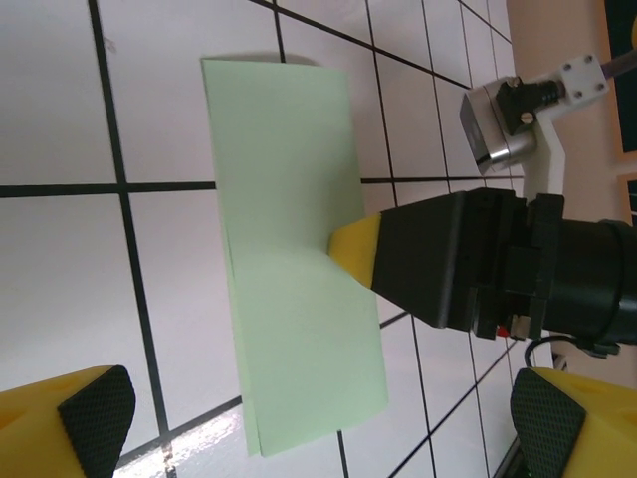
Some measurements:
**Question:** Q: distance between the paper at 289,249 and the spot at 498,421?
**Answer:** 13.5 inches.

**Question:** Which is further into the scene, the spot at 452,44 or the spot at 263,328?
**Answer:** The spot at 452,44.

**Question:** How far into the scene is the spot at 498,421, counting from the camera?
**Answer:** 16.3 inches.

**Question:** distance from camera to the paper at 289,249?
**Answer:** 8.4 inches.

**Question:** At what distance from the camera does the spot at 631,152 appear?
**Answer:** 22.1 inches.

**Question:** Compared with the spot at 436,131, is the spot at 485,199 closer to the camera? True or false?
**Answer:** True.

**Question:** What distance is the spot at 148,307 from the camera at?
**Answer:** 6.1 inches.

**Question:** Using depth, how far is the spot at 148,307 from the spot at 263,328?
**Answer:** 2.3 inches.

